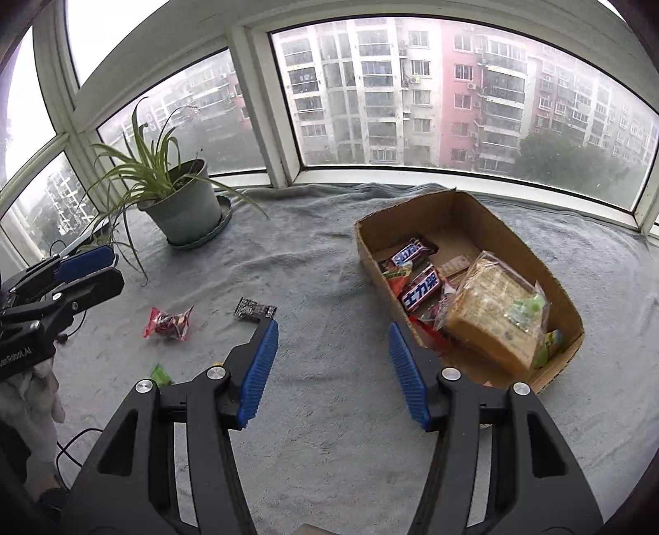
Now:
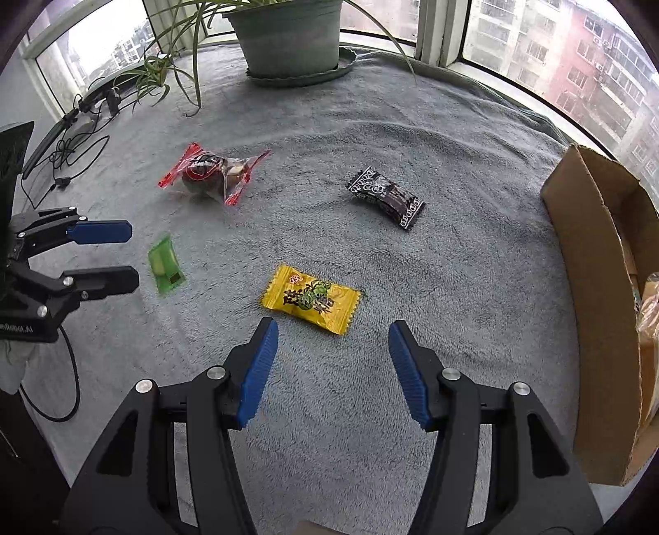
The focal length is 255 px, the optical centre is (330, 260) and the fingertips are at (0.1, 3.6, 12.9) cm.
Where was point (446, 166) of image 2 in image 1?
[288, 276]
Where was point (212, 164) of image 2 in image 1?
[168, 321]
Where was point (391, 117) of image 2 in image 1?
[255, 253]
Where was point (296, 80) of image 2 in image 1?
[198, 242]
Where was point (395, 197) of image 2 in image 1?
[257, 311]
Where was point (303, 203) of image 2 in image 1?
[218, 328]
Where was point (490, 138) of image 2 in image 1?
[321, 235]
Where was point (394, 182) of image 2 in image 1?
[257, 302]
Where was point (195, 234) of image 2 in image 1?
[172, 359]
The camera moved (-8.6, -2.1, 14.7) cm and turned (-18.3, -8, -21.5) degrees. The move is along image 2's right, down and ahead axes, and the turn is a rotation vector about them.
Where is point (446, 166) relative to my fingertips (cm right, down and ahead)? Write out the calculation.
Match in image 1: (288, 276)
Lens distortion: too large to triangulate
Estimated depth: about 17.8 cm
Right of the camera: about 9.2 cm
Down from the camera: about -7.5 cm
From the fingertips = (right, down, depth) - fingertips = (9.2, -7.5, 17.8) - (0.1, 3.6, 12.9) = (9.1, -11.1, 4.9) cm
Is that point where the fingertips would close? no
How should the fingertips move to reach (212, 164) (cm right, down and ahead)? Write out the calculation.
Match in image 1: (168, 321)
Lens distortion: too large to triangulate
Estimated depth: about 15.4 cm
Right of the camera: about -8.2 cm
Down from the camera: about -6.7 cm
From the fingertips = (right, down, depth) - fingertips = (-8.2, -6.7, 15.4) - (0.1, 3.6, 12.9) = (-8.3, -10.3, 2.5) cm
Is that point where the fingertips would close? no
